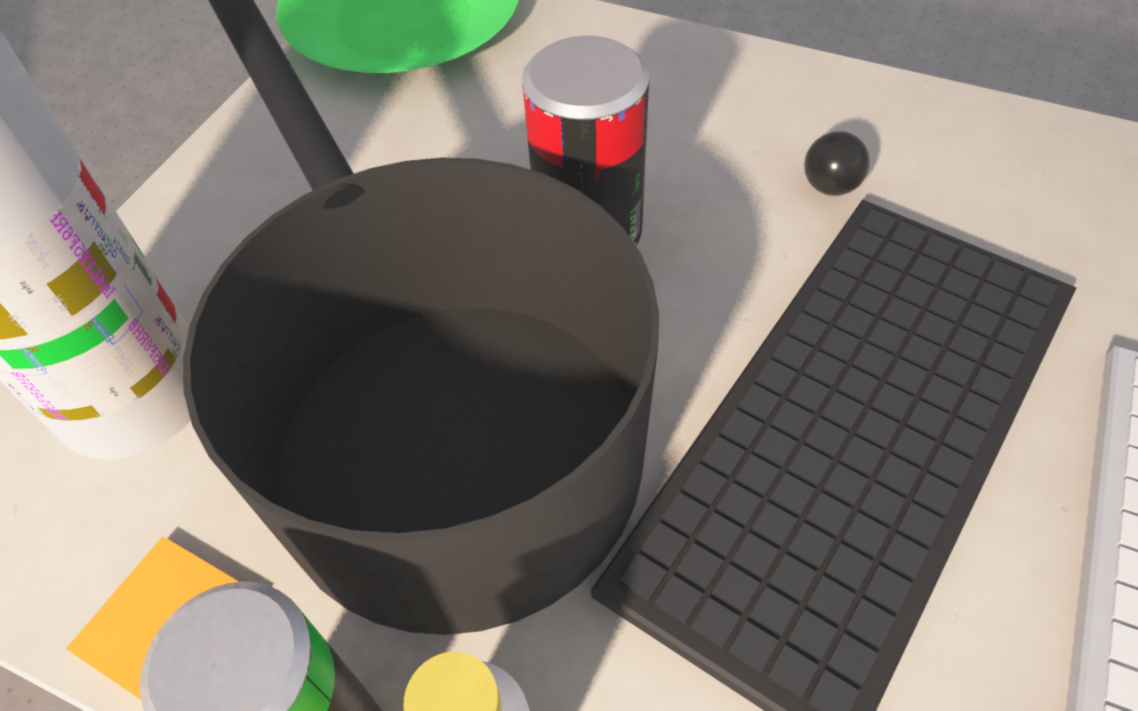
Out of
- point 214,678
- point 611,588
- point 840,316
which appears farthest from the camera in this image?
point 840,316

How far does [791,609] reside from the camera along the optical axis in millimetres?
397

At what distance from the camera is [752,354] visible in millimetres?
498

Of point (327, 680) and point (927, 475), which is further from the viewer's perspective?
point (927, 475)

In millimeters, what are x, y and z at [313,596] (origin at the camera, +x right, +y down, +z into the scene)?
(-123, 116, 426)

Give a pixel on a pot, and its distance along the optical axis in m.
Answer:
(425, 373), 0.494 m

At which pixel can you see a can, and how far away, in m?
[590, 122], 0.443 m

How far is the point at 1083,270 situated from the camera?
525mm

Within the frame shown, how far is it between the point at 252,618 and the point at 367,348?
23.9 centimetres

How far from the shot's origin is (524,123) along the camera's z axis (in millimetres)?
619

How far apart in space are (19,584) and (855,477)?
1.357ft

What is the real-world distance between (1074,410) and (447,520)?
0.335m

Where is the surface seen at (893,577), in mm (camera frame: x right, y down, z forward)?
(148, 101, 404)

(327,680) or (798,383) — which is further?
(798,383)

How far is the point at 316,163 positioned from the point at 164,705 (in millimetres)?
258

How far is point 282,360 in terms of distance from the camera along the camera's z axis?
45.7 cm

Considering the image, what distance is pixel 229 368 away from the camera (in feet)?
1.339

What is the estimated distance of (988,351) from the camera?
1.565 ft

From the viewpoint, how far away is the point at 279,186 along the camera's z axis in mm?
591
